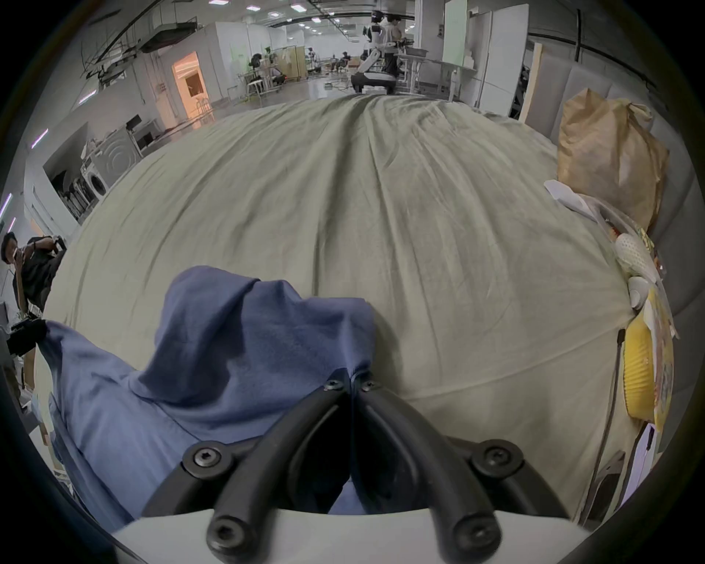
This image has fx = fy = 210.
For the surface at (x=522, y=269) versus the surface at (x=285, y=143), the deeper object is the surface at (x=285, y=143).
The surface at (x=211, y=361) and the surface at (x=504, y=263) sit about 0.24 metres from each other.
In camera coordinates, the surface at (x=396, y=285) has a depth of 0.14 metres.
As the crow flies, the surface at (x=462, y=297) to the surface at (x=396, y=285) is 0.05 metres.
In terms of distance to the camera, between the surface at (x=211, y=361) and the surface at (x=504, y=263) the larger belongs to the surface at (x=504, y=263).
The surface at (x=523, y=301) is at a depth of 0.13 metres.
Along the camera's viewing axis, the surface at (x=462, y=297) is 0.13 metres out.
